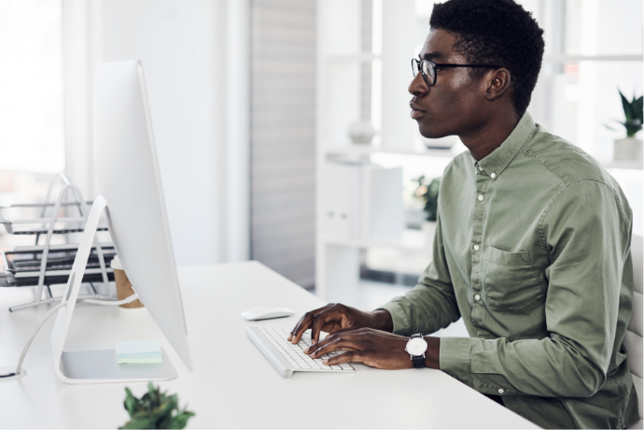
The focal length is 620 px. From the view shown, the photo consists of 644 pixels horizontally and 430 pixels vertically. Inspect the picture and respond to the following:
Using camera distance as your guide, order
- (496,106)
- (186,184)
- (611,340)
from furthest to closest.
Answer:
(186,184) → (496,106) → (611,340)

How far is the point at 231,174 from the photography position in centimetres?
359

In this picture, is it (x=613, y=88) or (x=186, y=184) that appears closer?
(x=613, y=88)

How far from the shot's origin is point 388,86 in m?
2.69

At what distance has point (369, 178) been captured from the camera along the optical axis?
274cm

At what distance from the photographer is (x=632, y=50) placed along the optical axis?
265 centimetres

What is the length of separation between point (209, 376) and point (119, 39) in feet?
8.12

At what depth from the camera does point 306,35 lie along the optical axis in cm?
362

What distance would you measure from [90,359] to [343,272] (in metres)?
2.02

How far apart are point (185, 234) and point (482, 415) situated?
2.77 metres

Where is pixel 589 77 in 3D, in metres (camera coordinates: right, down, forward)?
(1.20, -0.62, 2.80)

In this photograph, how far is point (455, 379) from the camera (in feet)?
3.50

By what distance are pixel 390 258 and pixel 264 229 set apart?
0.77m

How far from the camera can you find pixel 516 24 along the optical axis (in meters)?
1.29

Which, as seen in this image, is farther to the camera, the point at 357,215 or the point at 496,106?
the point at 357,215

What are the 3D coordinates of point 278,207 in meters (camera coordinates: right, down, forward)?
(-0.26, -0.05, 3.71)

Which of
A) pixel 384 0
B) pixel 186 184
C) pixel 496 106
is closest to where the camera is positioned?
pixel 496 106

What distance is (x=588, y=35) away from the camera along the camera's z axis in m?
2.78

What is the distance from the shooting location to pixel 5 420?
2.94 feet

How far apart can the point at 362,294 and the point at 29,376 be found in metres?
2.65

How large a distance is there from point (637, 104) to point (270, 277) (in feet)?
4.67

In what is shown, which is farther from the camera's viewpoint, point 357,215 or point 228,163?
point 228,163

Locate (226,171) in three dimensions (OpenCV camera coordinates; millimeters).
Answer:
(-553, -251, 3598)
